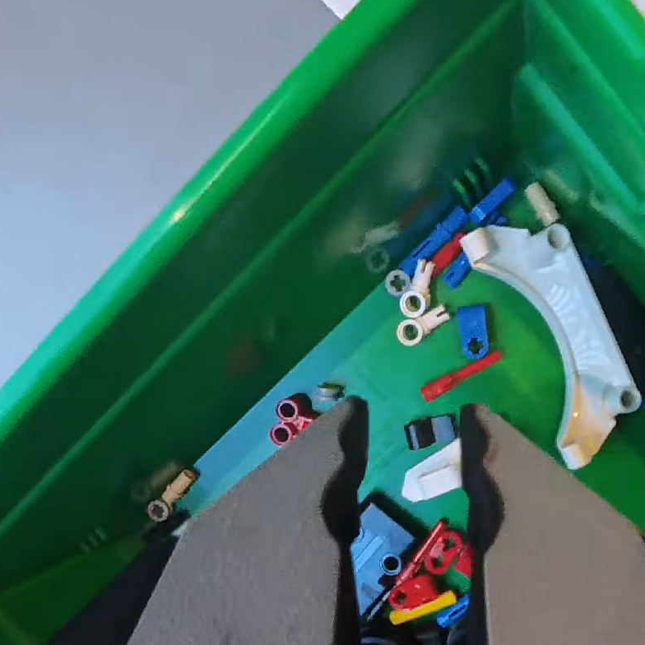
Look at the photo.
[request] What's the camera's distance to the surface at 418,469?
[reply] The depth is 19.9 cm.
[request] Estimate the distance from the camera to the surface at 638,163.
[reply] That's 12.6 cm.
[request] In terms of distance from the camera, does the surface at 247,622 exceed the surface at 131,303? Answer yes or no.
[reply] No.
